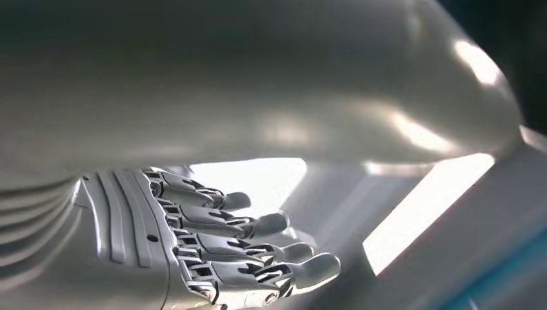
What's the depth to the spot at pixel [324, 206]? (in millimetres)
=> That's 1919 millimetres.
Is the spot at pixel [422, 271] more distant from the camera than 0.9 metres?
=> yep
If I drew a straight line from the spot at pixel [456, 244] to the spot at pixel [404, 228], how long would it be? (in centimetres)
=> My estimate is 47.1 centimetres.
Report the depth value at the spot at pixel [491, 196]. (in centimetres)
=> About 147.2 centimetres from the camera.
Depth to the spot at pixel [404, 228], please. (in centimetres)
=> 134.9 centimetres or so.
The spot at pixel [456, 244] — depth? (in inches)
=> The depth is 61.3 inches.
